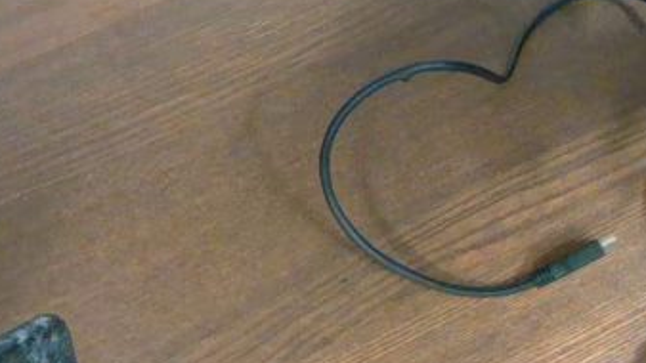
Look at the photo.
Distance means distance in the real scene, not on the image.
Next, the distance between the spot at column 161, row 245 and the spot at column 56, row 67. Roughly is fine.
16 cm.
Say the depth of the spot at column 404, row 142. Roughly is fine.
40 cm.
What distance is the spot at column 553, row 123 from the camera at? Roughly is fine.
39 cm.
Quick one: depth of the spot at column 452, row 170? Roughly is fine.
39 cm.
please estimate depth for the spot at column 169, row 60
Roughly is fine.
44 cm.
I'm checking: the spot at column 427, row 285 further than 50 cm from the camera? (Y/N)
N.
